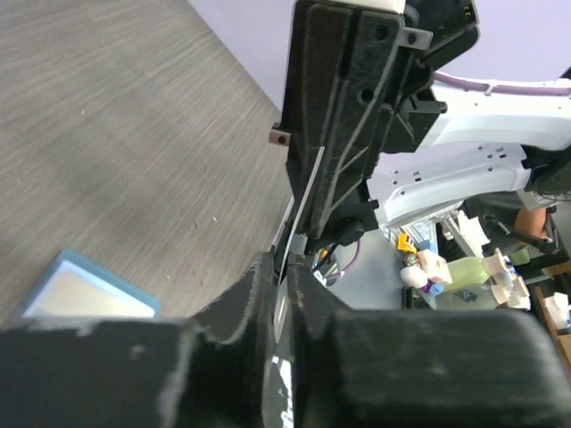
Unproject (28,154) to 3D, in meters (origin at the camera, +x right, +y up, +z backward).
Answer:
(-0.239, 0.057, -0.320)

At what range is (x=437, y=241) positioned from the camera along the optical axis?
1042mm

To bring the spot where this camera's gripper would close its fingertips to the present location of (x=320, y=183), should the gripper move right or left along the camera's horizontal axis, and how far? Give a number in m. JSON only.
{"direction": "right", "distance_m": 0.021}

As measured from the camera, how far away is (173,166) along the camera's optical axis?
1.466 feet

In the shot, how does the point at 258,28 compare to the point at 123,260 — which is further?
the point at 258,28

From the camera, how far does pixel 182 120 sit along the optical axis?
494 mm

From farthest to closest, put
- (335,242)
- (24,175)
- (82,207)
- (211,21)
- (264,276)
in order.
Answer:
(211,21)
(335,242)
(82,207)
(24,175)
(264,276)

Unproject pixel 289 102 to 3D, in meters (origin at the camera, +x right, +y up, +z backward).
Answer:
(0.002, 0.075, -0.232)

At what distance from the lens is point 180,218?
422mm

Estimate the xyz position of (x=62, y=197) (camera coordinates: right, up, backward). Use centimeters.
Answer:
(-21.1, 1.7, -32.7)

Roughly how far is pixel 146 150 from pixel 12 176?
147mm

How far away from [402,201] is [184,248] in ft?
0.940

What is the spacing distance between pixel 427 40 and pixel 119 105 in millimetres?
362

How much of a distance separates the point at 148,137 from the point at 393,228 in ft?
2.112

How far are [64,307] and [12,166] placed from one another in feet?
0.446

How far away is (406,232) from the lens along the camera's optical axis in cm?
89.8

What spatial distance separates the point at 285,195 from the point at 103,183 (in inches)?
12.29

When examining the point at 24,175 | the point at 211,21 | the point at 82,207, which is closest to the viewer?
the point at 24,175

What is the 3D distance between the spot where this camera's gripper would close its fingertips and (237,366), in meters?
0.099

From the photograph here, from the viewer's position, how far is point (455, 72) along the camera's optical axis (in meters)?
0.645

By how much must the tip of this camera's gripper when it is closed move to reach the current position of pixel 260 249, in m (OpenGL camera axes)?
(-0.035, -0.030, -0.358)

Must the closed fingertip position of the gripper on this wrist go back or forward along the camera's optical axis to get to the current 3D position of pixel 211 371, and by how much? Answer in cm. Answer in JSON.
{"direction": "back", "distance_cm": 11.0}

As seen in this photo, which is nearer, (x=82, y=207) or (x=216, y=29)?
(x=82, y=207)

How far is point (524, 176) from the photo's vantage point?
1.366 feet

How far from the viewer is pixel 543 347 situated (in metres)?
0.036

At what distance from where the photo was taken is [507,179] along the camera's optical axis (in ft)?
1.396

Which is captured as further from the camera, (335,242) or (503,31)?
(503,31)
